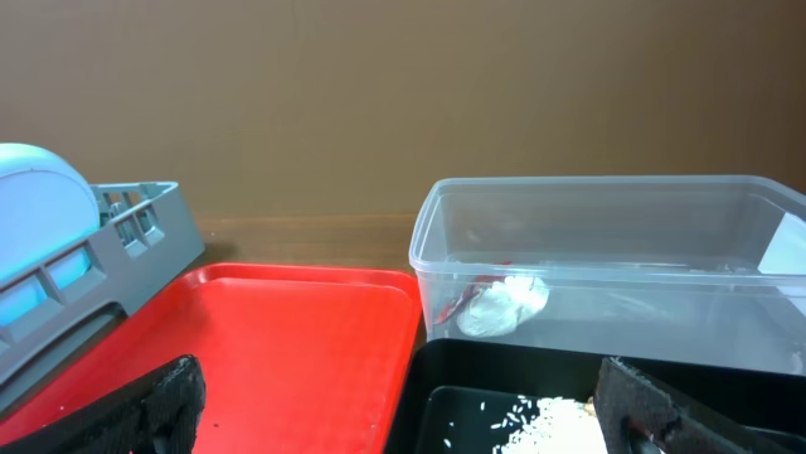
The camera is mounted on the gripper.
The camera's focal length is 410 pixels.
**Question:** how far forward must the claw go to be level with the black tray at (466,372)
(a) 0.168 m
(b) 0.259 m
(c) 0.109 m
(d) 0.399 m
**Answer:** a

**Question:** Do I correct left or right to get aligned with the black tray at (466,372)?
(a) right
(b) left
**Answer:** a

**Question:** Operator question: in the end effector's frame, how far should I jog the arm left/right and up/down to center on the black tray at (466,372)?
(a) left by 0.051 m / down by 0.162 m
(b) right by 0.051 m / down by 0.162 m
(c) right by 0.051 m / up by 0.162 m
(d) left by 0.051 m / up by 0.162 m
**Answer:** b

